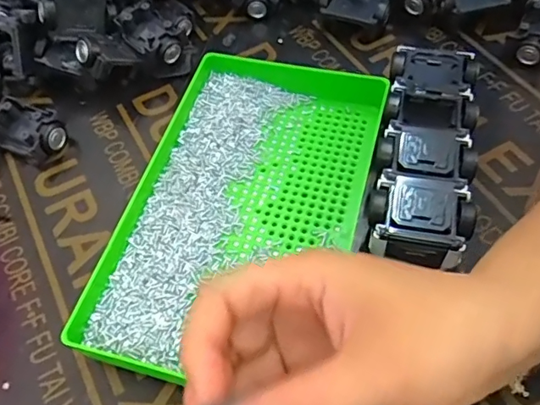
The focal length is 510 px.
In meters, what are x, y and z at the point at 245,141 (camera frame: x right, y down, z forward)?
(-0.019, -0.046, 0.384)

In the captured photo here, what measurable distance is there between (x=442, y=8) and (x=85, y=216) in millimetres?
347

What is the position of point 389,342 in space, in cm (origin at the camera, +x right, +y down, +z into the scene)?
(4.0, 4.7, 17.1)

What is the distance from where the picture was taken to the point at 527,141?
0.387 m

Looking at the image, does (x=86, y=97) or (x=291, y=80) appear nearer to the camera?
(x=291, y=80)

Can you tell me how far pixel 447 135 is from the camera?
0.343m

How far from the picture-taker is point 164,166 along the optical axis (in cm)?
36.6

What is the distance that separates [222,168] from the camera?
14.68 inches

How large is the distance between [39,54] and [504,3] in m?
0.404

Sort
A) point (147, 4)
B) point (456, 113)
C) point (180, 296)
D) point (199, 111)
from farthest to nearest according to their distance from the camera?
point (147, 4) → point (199, 111) → point (456, 113) → point (180, 296)

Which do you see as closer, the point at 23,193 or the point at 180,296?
the point at 180,296

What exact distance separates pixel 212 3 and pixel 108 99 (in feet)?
0.484

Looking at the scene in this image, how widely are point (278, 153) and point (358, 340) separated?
225mm

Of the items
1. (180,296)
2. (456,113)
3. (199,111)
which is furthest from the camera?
(199,111)

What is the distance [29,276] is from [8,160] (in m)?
0.114

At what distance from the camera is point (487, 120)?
401 millimetres

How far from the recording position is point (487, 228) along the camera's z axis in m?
0.352

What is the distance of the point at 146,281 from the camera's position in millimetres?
320

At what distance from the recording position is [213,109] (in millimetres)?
393

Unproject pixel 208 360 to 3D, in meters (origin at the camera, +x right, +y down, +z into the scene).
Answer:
(-0.021, 0.055, 0.176)

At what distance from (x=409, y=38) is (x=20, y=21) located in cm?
33.8

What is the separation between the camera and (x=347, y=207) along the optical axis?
352mm
